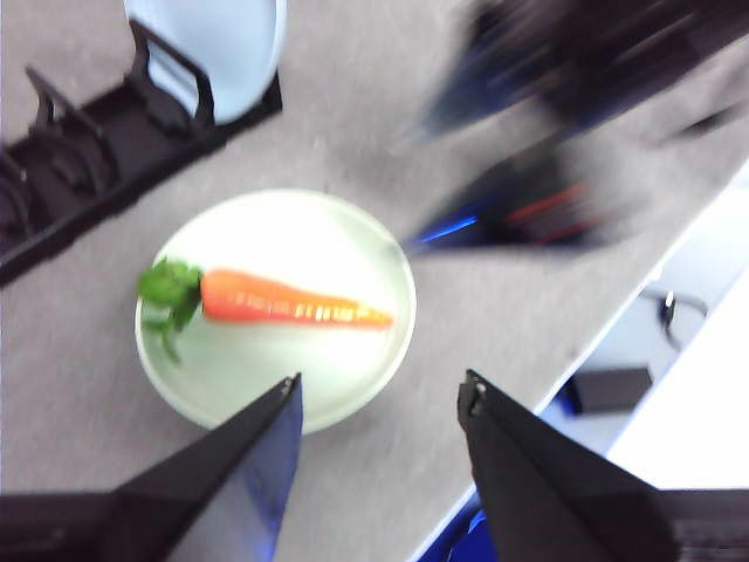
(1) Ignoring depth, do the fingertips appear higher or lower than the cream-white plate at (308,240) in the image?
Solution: The fingertips are lower in the image.
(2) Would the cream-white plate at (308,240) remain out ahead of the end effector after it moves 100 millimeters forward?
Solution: Yes
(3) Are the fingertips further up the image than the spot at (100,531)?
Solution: Yes.
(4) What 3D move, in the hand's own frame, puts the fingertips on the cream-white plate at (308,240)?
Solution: It's 64 millimeters to the left, 53 millimeters down and 319 millimeters forward in the gripper's frame.
